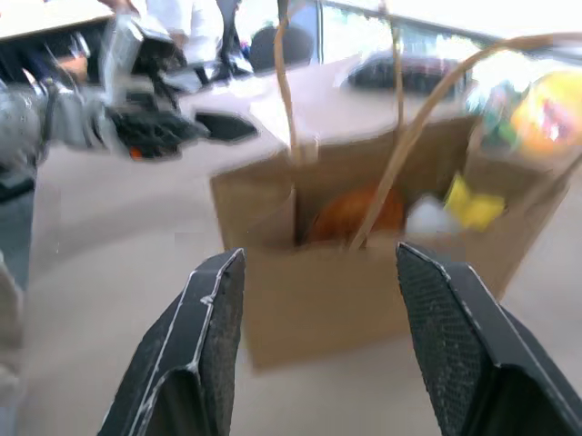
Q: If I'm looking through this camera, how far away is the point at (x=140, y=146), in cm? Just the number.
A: 33.8
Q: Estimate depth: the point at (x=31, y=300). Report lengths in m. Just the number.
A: 0.366
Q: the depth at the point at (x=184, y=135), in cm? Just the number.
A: 33.2
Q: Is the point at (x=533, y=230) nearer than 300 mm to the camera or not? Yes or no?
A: yes
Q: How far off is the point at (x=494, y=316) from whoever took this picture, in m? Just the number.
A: 0.064
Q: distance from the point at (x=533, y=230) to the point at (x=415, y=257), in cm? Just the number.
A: 18.8
